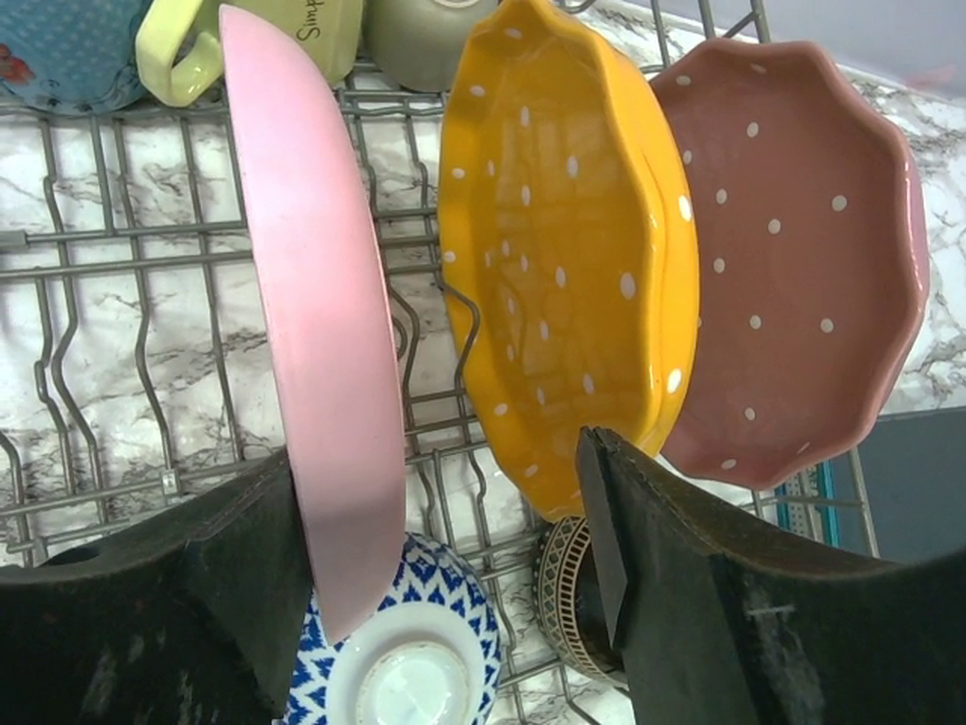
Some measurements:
1. In a sideways sweep starting at the far right edge of the camera view, does the gripper line up with the blue mug near (x=65, y=49) before or after its current spot?
1: after
2: before
1
2. Horizontally speaking, is the blue mug near (x=65, y=49) between the pale yellow mug near (x=326, y=26) and the left edge of the image?
1: no
2: yes
2
3. Scanning the camera image from right to left, does the pale yellow mug near (x=326, y=26) show up earlier than the gripper?
1: no
2: yes
1
